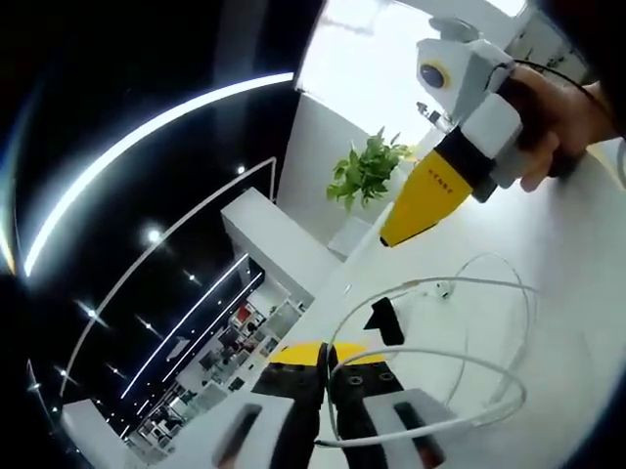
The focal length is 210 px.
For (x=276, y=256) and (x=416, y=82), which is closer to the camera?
(x=416, y=82)

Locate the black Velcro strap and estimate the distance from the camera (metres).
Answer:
[384,320], 0.193 metres

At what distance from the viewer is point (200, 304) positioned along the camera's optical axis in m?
4.212

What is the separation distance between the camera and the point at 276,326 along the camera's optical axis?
2.116 metres

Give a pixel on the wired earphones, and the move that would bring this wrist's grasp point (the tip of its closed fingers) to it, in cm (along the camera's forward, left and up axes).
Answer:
(445, 289), offset (4.9, -12.2, 0.8)

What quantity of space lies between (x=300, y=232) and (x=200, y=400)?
2753 millimetres

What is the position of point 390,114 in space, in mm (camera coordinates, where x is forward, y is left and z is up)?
(1893, -766, 1475)

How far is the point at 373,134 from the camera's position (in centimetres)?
218.9

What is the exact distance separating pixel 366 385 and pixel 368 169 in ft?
2.832

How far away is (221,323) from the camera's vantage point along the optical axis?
172.37 inches

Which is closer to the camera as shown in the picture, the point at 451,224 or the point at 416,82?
the point at 451,224

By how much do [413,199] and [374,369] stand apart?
7.8cm

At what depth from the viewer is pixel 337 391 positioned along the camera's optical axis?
0.222 ft

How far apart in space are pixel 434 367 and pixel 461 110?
197 millimetres

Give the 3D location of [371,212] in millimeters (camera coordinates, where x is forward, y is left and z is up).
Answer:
(2740, -661, 457)

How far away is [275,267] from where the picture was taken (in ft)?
9.883

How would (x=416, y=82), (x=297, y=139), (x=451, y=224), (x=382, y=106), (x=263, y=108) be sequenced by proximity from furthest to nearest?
(x=297, y=139)
(x=263, y=108)
(x=382, y=106)
(x=416, y=82)
(x=451, y=224)

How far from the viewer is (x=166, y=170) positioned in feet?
5.732

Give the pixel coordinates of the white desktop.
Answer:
[577, 244]

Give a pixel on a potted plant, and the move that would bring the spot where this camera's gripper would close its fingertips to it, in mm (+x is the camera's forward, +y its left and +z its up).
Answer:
(364, 171), offset (696, -179, 365)

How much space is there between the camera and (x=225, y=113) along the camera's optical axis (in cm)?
185.7
